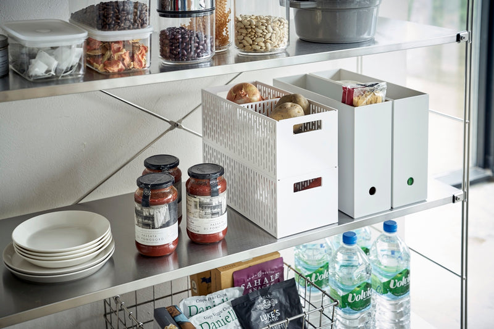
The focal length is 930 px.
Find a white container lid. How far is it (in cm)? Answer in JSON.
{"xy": [115, 33], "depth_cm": 155.5}
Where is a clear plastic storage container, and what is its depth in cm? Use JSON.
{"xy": [118, 50], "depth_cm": 157.0}
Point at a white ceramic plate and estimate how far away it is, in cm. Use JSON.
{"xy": [63, 276], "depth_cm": 162.4}
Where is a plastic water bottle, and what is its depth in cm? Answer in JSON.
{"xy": [390, 279], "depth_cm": 208.5}
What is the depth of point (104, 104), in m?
1.989
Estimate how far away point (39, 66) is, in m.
1.518
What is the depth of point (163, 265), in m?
1.689
